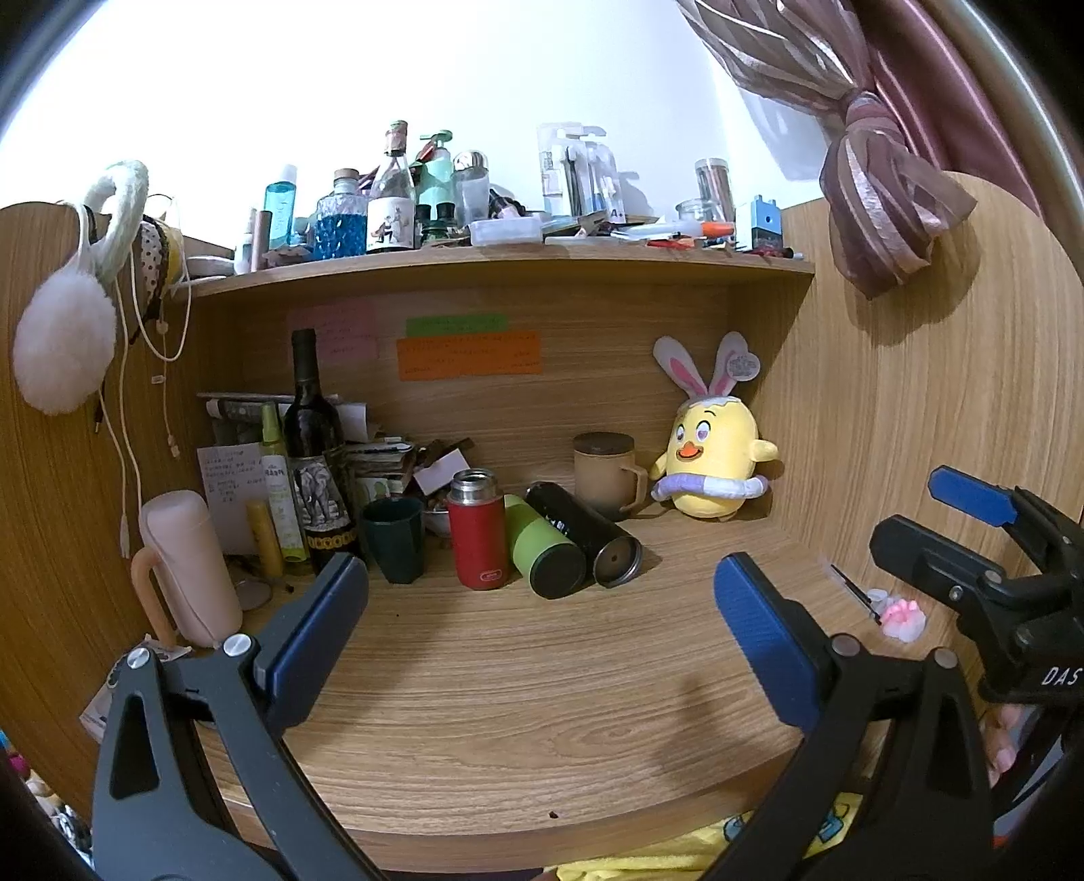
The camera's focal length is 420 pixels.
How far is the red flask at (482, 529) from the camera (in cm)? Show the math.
Actual size ≈ 5.8 cm
Opposite edges: (450, 532), (505, 527)
Apparent size = √((505 − 450)² + (532 − 527)²) = 55 px
Depth = focal length × actual size / apparent size = 420 × 5.8 / 55 = 44.3 cm
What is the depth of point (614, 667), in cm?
31.8
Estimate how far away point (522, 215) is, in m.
0.49
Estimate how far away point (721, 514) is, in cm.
54.6
